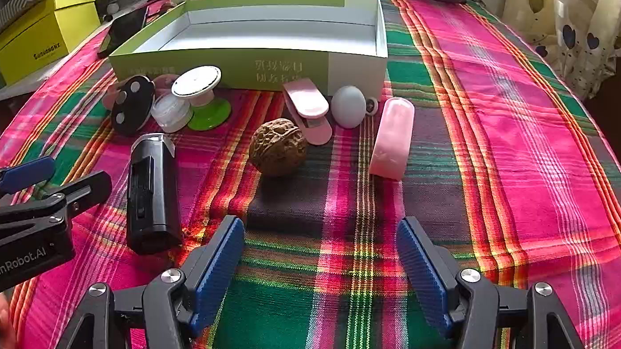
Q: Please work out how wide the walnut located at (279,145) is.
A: About 2.9 centimetres.
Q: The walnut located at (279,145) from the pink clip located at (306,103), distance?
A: Straight line: 3.4 centimetres.
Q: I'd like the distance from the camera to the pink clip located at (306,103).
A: I'd say 15.1 centimetres.
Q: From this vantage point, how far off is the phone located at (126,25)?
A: About 32.1 centimetres.
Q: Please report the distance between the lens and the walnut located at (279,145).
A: Somewhere near 13.1 centimetres.
